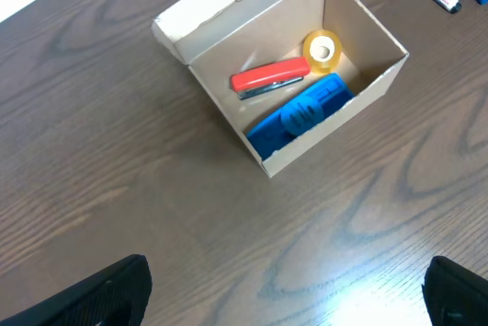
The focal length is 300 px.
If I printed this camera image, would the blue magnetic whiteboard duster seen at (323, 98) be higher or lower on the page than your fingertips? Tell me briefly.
The blue magnetic whiteboard duster seen at (323, 98) is higher in the camera image.

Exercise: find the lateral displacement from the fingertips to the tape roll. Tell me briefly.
It's 2.0in to the right.

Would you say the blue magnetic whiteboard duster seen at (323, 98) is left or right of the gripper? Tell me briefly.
The blue magnetic whiteboard duster? right.

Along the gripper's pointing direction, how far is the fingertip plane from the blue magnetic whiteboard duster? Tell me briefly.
The blue magnetic whiteboard duster is 12.0in ahead.

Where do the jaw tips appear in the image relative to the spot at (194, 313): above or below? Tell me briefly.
The jaw tips appear above the spot at (194, 313) in the image.

